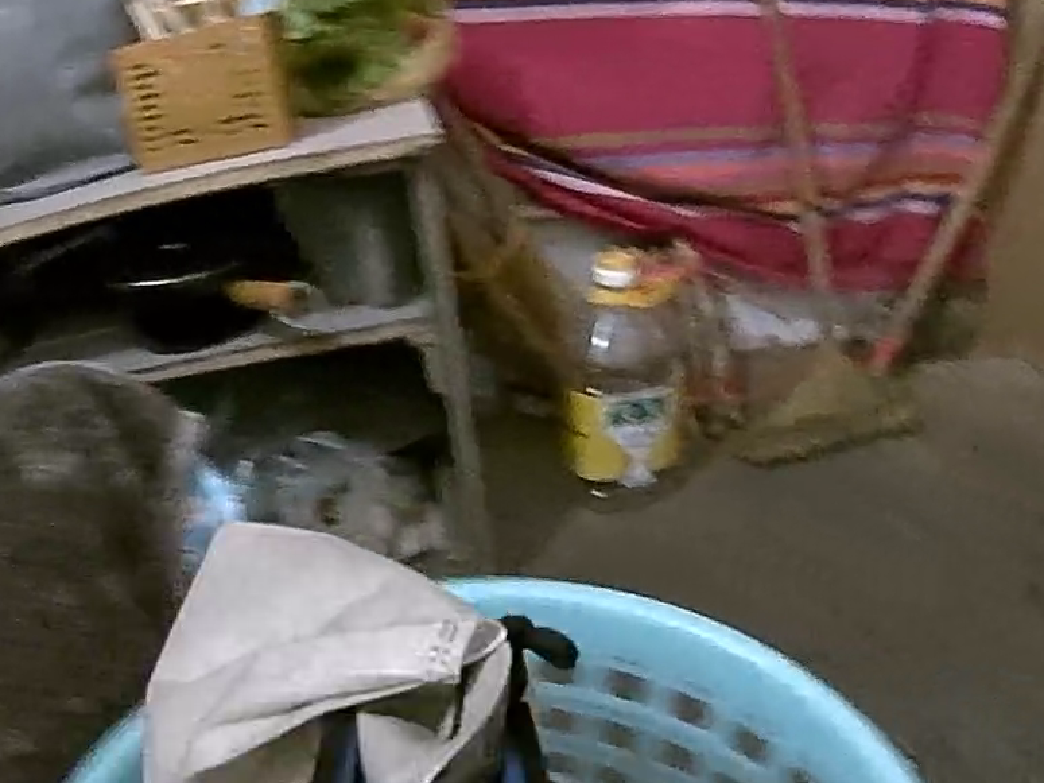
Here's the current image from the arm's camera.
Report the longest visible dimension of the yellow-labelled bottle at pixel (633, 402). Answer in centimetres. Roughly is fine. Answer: It measures roughly 33 centimetres.
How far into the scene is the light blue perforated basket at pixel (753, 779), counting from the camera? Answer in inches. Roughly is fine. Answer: It's about 10 inches away.
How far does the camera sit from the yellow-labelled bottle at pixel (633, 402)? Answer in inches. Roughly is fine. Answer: I'd estimate 40 inches.
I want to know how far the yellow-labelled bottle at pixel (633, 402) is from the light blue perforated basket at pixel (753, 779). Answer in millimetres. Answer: 819 millimetres or so.
